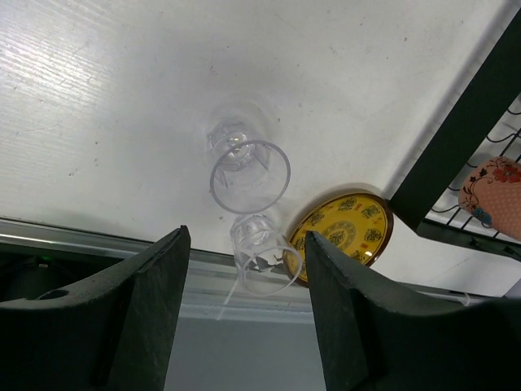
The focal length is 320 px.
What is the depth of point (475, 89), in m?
0.31
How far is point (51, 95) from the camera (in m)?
0.23
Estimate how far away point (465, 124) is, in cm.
31.4
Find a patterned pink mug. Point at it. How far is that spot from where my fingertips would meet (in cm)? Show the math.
Where the fingertips would meet: pixel (246, 235), depth ≈ 14.9 cm
Patterned pink mug: pixel (491, 191), depth ≈ 37.1 cm
Forward = object depth - fingertip depth = 37.1 - 14.9 = 22.2 cm
Right of the fingertips ≈ 27.9 cm
Down from the fingertips ≈ -2.5 cm
Distance = sqrt(forward^2 + right^2 + down^2) = sqrt(22.2^2 + 27.9^2 + (-2.5)^2) = 35.7 cm
